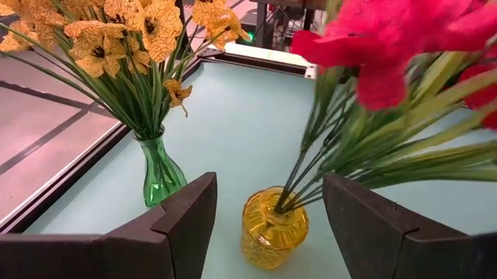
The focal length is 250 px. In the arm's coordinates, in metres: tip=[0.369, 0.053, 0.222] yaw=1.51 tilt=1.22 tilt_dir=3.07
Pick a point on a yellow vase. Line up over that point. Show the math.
Yellow vase: at (273, 227)
Spot straight below the gripper: below the image
Error right in the image ≈ 0.014 m
Error up in the image ≈ 0.061 m
Image right, in the arm's axes = (cos(yaw), sin(yaw)) = (cos(1.51), sin(1.51)) = (0.061, 0.998)
Image up, in the arm's axes = (-sin(yaw), cos(yaw)) = (-0.998, 0.061)
Move = error right × image right + error up × image up = 0.014 × (0.061, 0.998) + 0.061 × (-0.998, 0.061) = (-0.060, 0.018) m
New position = tip + move = (0.369, 0.053) + (-0.060, 0.018) = (0.309, 0.071) m
Distance to move = √((-0.060)² + 0.018²) = 0.063 m
Lined up already (within 0.02 m)? 0.063 ≥ 0.02, so no
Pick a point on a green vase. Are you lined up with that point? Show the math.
Green vase: at (159, 169)
Spot straight below the gripper: below the image
Error right in the image ≈ -0.125 m
Error up in the image ≈ 0.154 m
Image right, in the arm's axes = (cos(yaw), sin(yaw)) = (cos(1.51), sin(1.51)) = (0.061, 0.998)
Image up, in the arm's axes = (-sin(yaw), cos(yaw)) = (-0.998, 0.061)
Move = error right × image right + error up × image up = -0.125 × (0.061, 0.998) + 0.154 × (-0.998, 0.061) = (-0.161, -0.115) m
New position = tip + move = (0.369, 0.053) + (-0.161, -0.115) = (0.208, -0.062) m
Distance to move = √((-0.161)² + (-0.115)²) = 0.198 m
Lined up (within 0.02 m)? 0.198 ≥ 0.02, so no
